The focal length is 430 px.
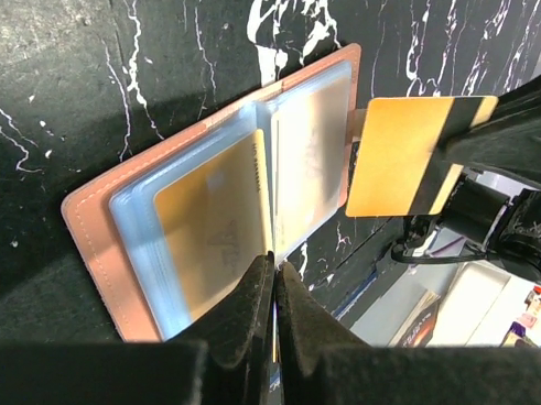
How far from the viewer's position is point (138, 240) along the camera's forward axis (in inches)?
5.86

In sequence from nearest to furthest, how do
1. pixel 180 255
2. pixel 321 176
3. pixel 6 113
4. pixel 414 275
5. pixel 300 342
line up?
pixel 300 342, pixel 6 113, pixel 180 255, pixel 321 176, pixel 414 275

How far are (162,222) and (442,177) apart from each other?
0.14 meters

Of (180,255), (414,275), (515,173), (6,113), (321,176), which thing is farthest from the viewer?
(414,275)

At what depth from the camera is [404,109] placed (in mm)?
180

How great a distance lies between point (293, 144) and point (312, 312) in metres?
0.12

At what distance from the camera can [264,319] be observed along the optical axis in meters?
0.09

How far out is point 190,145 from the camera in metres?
0.15

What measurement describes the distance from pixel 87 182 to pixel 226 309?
0.07 meters

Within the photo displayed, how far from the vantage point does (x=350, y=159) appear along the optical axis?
26.7 cm

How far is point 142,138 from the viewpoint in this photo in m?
0.15

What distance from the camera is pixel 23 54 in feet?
0.36

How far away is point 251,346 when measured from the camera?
74mm

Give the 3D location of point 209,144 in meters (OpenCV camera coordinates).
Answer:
(-0.021, -0.020, 0.153)

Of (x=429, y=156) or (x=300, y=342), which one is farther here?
(x=429, y=156)

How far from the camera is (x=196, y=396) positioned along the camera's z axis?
3.6cm

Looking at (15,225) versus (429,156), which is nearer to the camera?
(15,225)

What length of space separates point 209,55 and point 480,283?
77.6 cm

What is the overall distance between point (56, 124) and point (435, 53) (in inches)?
10.45

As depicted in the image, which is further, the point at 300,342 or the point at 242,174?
the point at 242,174

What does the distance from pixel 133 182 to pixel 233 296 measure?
2.37 inches

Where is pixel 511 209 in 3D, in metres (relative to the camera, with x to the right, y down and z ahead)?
(0.252, 0.007, 0.443)

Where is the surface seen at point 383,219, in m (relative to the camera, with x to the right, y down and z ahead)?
(0.099, 0.015, 0.375)
